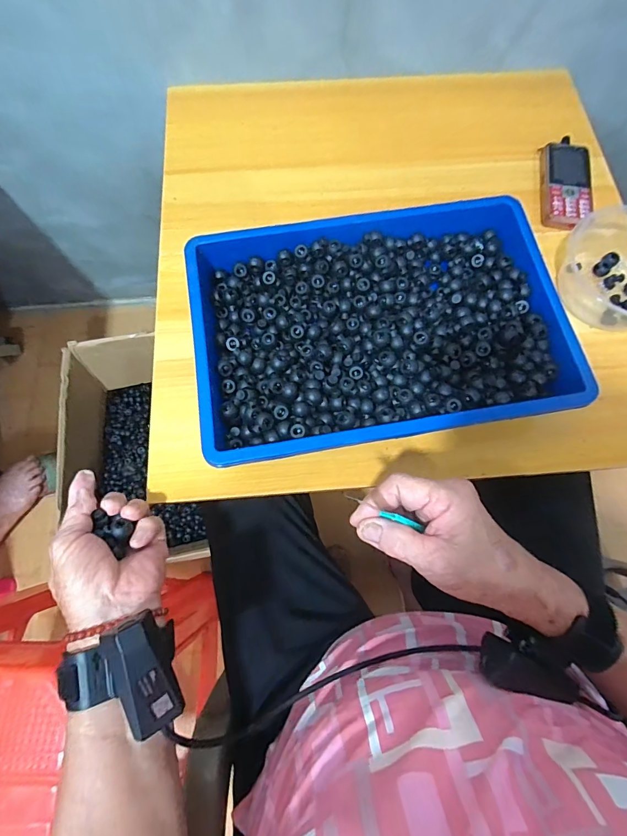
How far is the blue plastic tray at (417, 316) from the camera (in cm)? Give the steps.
Endpoints: (193, 357), (561, 300)
True size ≈ 39.9 cm
Apparent size = √((561 − 193)² + (357 − 300)²) = 372 px
Focal length ≈ 380 px
Depth = focal length × true size / apparent size = 380 × 39.9 / 372 = 40.8 cm
